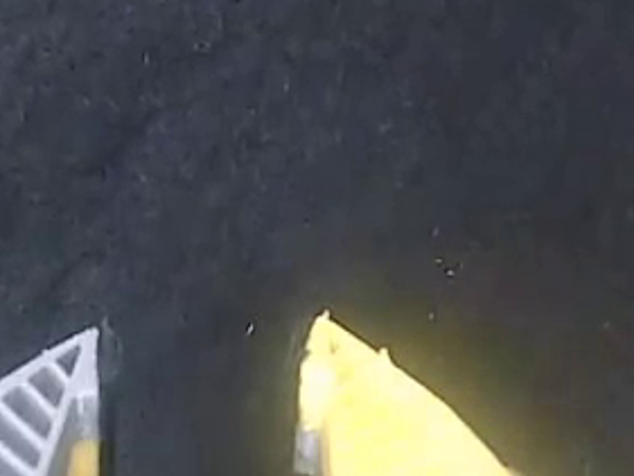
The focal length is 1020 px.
(1) I'd like to know the distance between the surface at [197, 192] and the surface at [610, 474].
Solution: 8.0 cm
(2) Measure the surface at [339, 172] to the surface at [472, 163], straight line.
Solution: 2.2 cm
(3) Determine the distance from the surface at [111, 28] to the surface at [341, 432].
Solution: 7.9 cm
(4) In this picture, how far from the camera is the surface at [339, 172]?
Solution: 16.6 cm
(5) Range to the surface at [472, 163]?
Solution: 17.1 cm
(6) How far into the scene is the surface at [197, 192], counting from the camera?
Solution: 16.1 cm
